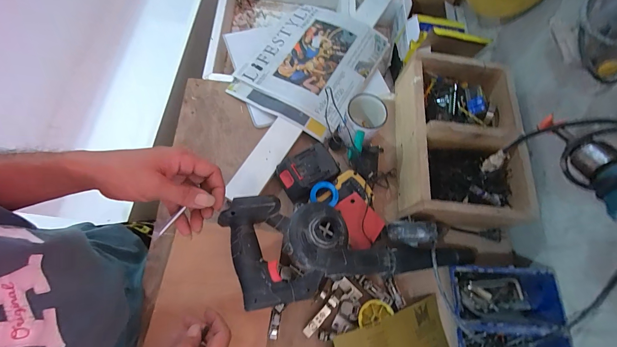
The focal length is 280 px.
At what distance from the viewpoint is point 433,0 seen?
790 millimetres

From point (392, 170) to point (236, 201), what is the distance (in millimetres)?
340

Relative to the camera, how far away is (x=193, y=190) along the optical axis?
13.48 inches

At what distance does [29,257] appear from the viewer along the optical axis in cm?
26.6

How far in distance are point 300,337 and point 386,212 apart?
0.286 m

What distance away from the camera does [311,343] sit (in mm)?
482

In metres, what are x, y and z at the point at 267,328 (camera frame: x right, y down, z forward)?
(-0.068, 0.258, 0.475)

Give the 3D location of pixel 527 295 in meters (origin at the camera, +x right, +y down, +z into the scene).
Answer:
(0.415, 0.231, 0.539)

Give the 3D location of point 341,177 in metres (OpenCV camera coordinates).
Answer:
(0.064, 0.008, 0.552)

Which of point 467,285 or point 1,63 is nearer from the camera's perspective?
point 467,285

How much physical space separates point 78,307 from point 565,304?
0.709 m

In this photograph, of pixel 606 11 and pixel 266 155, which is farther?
pixel 266 155

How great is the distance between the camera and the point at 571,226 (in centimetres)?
48.1

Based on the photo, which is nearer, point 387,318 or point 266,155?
point 387,318

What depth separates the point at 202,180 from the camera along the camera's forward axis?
1.228 feet

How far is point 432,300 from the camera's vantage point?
531 mm

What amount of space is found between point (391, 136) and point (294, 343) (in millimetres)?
462

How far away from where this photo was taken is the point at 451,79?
64.3 centimetres

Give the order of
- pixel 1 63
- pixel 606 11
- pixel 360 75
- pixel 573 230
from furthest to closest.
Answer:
pixel 1 63
pixel 360 75
pixel 573 230
pixel 606 11

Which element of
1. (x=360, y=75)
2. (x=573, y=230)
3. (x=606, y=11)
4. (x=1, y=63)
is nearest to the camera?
(x=606, y=11)

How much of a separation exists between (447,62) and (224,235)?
1.879 ft

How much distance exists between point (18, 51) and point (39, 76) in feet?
0.503

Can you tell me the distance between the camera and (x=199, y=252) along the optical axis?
0.491 metres
